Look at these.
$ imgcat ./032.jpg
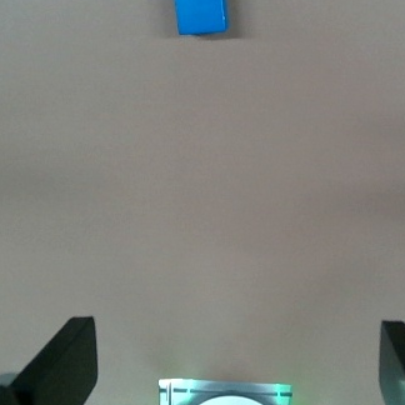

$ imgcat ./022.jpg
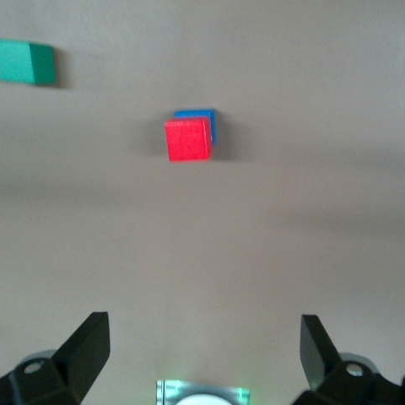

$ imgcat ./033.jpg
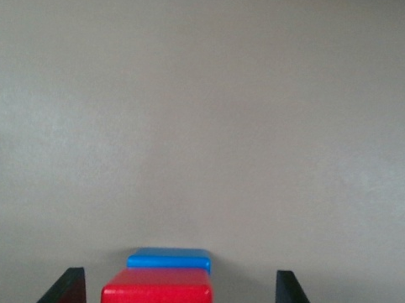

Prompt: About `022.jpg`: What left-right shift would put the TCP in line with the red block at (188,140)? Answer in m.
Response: My estimate is 0.036 m left.

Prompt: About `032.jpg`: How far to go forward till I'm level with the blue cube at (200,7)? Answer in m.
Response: Around 0.359 m to go.

